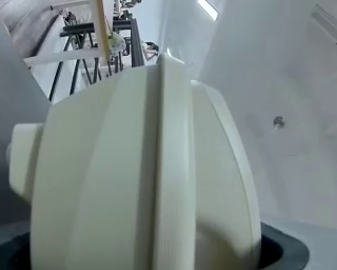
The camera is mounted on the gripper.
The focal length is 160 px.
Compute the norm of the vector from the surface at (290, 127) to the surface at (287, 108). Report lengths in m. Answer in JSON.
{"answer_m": 0.345}
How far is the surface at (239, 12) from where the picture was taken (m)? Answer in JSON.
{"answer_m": 1.655}
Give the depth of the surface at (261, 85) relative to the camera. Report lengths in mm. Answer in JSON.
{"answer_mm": 2865}
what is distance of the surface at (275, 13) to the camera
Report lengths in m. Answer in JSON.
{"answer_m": 1.635}
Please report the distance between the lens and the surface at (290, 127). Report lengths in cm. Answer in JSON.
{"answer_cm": 260.8}
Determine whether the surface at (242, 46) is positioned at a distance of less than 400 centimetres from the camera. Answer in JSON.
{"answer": true}
